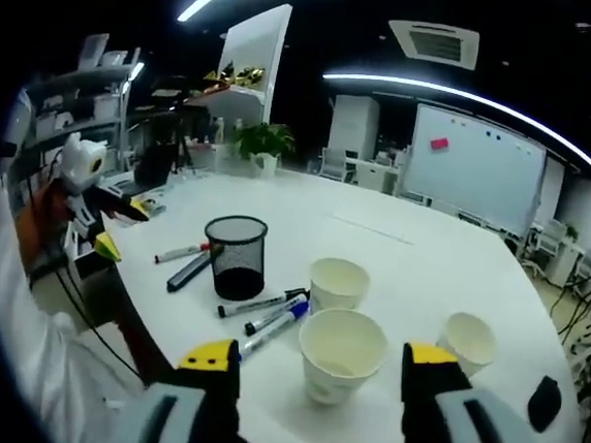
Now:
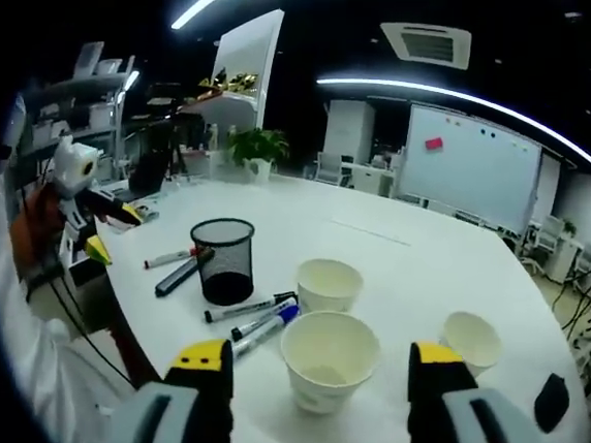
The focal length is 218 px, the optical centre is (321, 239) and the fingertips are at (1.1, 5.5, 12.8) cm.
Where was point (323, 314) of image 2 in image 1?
[335, 311]
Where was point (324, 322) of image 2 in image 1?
[336, 319]
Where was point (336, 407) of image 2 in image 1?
[343, 398]
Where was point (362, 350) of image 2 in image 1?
[370, 346]
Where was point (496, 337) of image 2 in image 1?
[492, 337]
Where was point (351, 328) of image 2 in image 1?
[361, 325]
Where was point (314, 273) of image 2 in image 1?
[326, 271]
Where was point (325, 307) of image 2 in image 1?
[337, 304]
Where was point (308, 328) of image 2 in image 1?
[321, 324]
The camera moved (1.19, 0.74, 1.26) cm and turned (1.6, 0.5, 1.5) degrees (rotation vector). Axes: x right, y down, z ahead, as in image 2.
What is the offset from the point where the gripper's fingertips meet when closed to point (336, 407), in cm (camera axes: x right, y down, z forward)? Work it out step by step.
Same point in image 1: (343, 398)
Lens distortion: too large to triangulate
Depth by eye ≈ 14.4 cm
Right of the camera ≈ 1.2 cm
Down from the camera ≈ 14.2 cm
Offset = (right, down, depth) - fingertips = (1.2, 14.2, 14.4) - (1.1, 5.5, 12.8) = (0.1, 8.7, 1.6) cm
Would the fingertips close on that exact spot? no
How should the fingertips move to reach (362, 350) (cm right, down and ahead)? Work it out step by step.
Same point in image 1: (370, 346)
Lens distortion: too large to triangulate
Depth by eye ≈ 16.6 cm
Right of the camera ≈ 3.4 cm
Down from the camera ≈ 9.4 cm
Offset = (right, down, depth) - fingertips = (3.4, 9.4, 16.6) - (1.1, 5.5, 12.8) = (2.3, 3.9, 3.8) cm
Would the fingertips close on that exact spot? no
